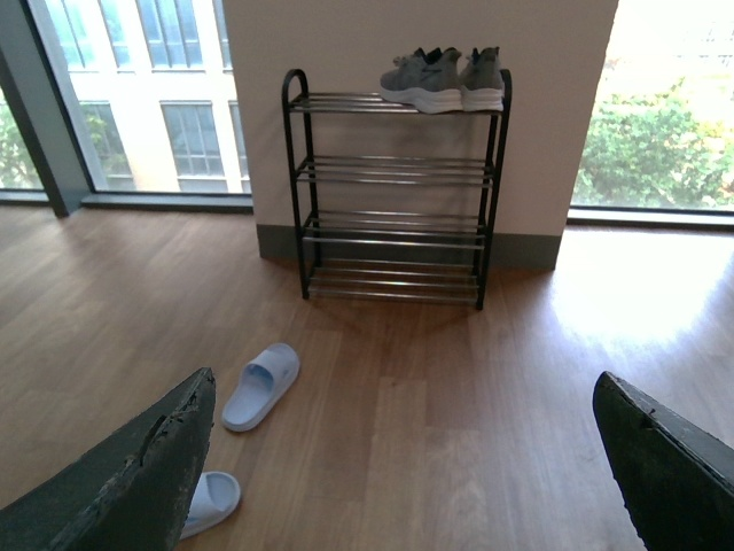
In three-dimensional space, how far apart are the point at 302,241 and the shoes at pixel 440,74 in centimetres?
56.0 centimeters
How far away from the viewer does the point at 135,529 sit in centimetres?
7.1 centimeters
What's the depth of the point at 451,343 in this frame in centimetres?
104.3 centimeters
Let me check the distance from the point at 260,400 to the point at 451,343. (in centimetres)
43.9 centimeters
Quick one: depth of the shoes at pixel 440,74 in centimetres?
86.8 centimeters
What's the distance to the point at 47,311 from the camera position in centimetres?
115.2 centimeters
